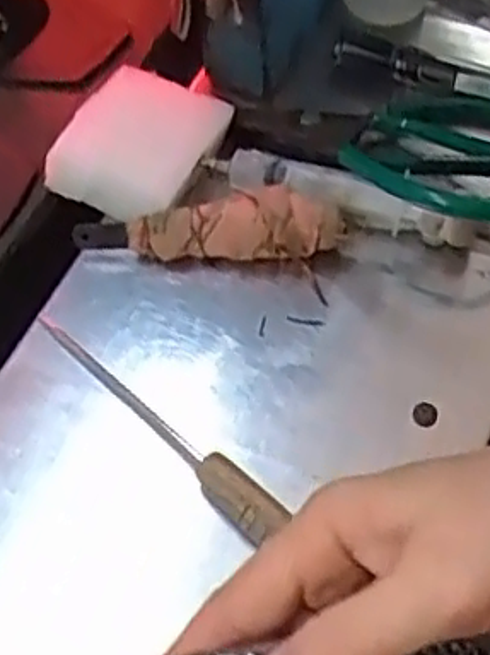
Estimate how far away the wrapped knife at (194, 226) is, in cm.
44.4
